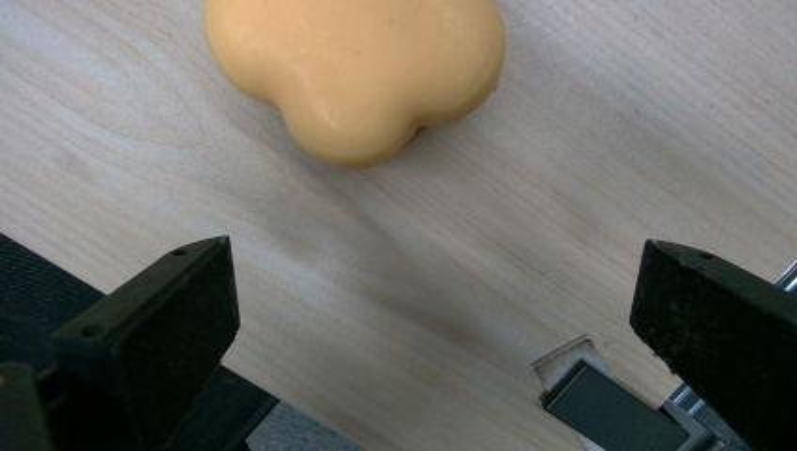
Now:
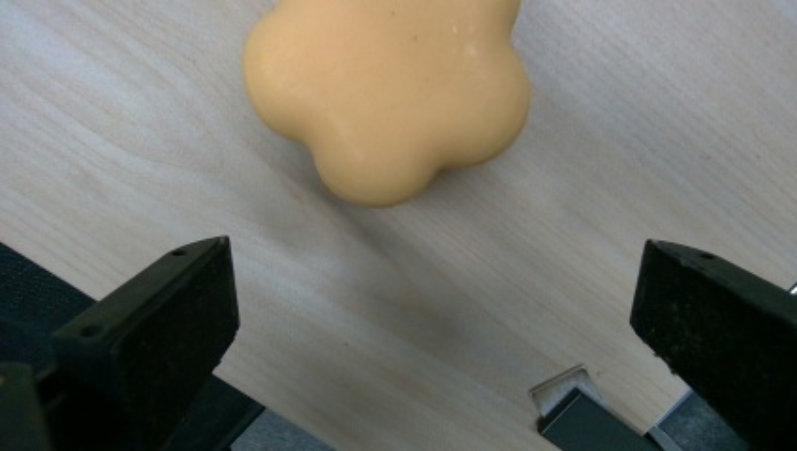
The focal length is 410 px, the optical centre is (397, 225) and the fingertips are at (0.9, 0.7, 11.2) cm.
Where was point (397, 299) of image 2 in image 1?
[388, 272]
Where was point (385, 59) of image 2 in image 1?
[346, 3]
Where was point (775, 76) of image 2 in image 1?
[781, 11]
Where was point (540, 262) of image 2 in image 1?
[536, 226]
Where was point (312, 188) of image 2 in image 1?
[293, 158]
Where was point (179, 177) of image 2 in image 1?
[161, 154]
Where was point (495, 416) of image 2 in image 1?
[497, 392]
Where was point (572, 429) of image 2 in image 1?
[578, 403]
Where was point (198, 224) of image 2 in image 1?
[183, 202]
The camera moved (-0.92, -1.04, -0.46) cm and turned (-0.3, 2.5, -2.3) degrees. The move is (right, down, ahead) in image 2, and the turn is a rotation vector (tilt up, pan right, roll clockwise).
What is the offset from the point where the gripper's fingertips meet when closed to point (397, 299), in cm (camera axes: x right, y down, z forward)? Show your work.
In image 1: (388, 272)
Lens distortion: small
Without the rotation = (388, 272) rotated by (0.3, -2.5, 2.3) degrees = (368, 269)
Disparity in y = 269 - 299 = -30 px
Pixels from centre = 269 - 225 = 44 px
Depth = (focal length × move down - pixels from centre × move ahead) / disparity = (410 × (-1.04) - 44 × (-0.46)) / (-30) = (-426.4 - (-20.24)) / (-30) = -406.16 / (-30) = 13.5 cm
Right of the camera = (x - centre x) × depth / focal length = (397 - 397) × 13.5 / 410 = 0.0 cm
Down from the camera = (y - centre y) × depth / focal length = (299 - 225) × 13.5 / 410 = 2.4 cm
From the fingertips = (right, down, depth) - fingertips = (0.0, 2.4, 13.5) - (0.9, 0.7, 11.2) = (-0.9, 1.7, 2.3) cm
Is that point where the fingertips would close? no
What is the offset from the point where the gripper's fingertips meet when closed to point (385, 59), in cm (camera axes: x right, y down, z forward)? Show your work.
In image 1: (346, 3)
Lens distortion: small
Without the rotation = (346, 3) rotated by (0.3, -2.5, 2.3) degrees = (337, -3)
Disparity in y = -3 - 59 = -62 px
Pixels from centre = -3 - 225 = -228 px
Depth = (focal length × move down - pixels from centre × move ahead) / disparity = (410 × (-1.04) - (-228) × (-0.46)) / (-62) = (-426.4 - 104.88) / (-62) = -531.28 / (-62) = 8.6 cm
Right of the camera = (x - centre x) × depth / focal length = (385 - 397) × 8.6 / 410 = -0.3 cm
Down from the camera = (y - centre y) × depth / focal length = (59 - 225) × 8.6 / 410 = -3.5 cm
From the fingertips = (right, down, depth) - fingertips = (-0.3, -3.5, 8.6) - (0.9, 0.7, 11.2) = (-1.2, -4.2, -2.6) cm
Is that point where the fingertips would close? no
